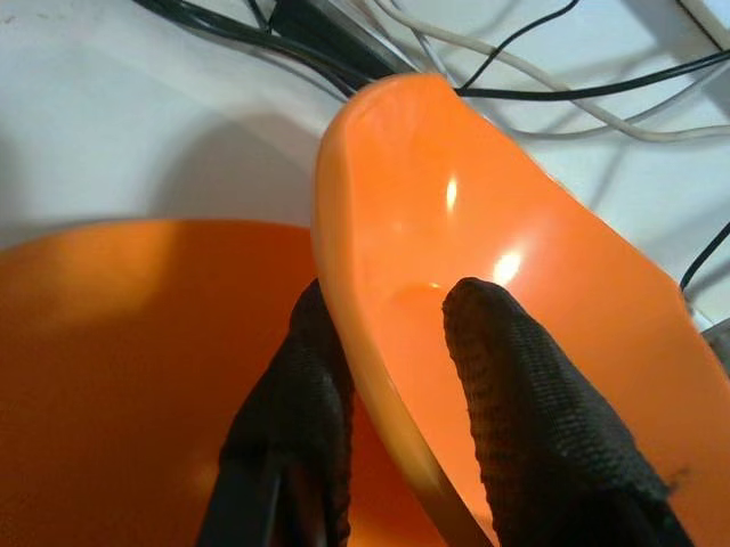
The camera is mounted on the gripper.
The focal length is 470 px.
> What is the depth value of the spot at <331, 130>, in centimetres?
I'd estimate 9.8 cm.
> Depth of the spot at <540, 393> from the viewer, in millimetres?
63 mm or so.
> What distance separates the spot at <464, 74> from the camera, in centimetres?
Around 39.8 cm.
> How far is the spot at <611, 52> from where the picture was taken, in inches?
Close to 15.3 in.
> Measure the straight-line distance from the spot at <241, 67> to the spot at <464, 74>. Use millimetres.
Around 206 mm.
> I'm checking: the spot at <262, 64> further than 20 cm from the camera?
Yes.
